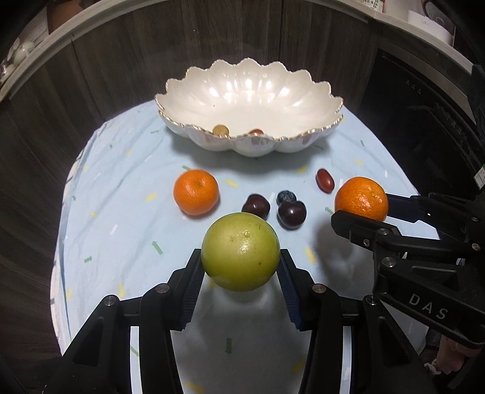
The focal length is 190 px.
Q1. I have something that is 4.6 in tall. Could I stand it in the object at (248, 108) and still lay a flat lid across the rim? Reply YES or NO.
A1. NO

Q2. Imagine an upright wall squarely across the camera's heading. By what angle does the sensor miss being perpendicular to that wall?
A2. 34°

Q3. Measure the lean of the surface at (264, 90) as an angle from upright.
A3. 51°

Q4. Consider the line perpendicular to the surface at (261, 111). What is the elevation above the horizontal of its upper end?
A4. 89°

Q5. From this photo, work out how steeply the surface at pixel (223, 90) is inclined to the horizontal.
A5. 42°

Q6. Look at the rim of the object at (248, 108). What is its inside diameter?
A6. 10.7 in

